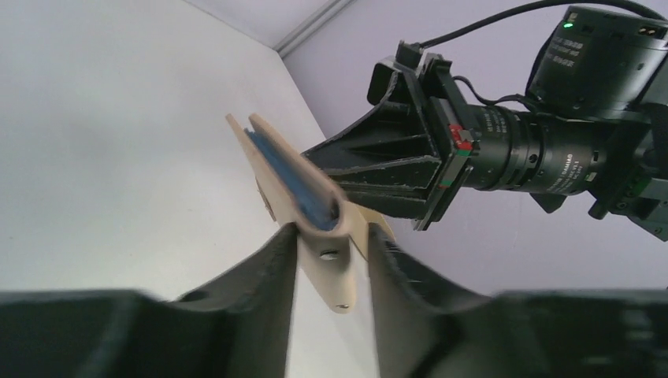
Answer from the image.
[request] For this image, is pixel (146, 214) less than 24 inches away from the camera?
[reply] yes
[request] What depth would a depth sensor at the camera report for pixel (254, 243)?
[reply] ~15.1 inches
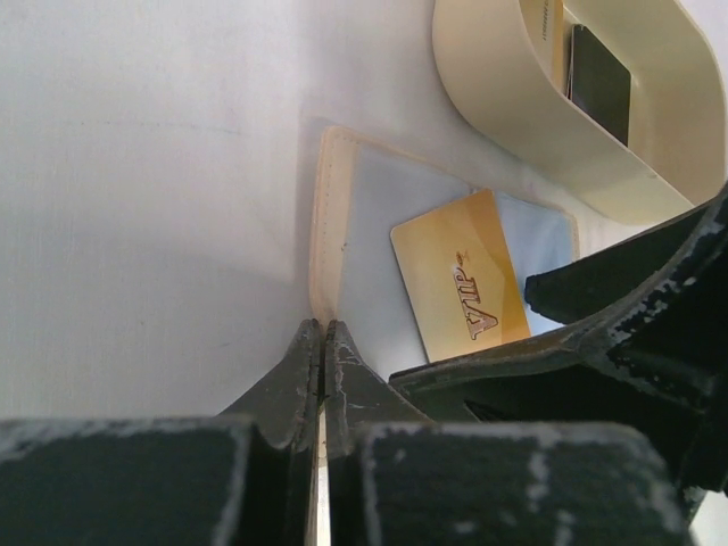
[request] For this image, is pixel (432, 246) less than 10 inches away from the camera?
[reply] yes
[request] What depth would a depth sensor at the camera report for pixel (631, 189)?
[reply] ~9.0 inches
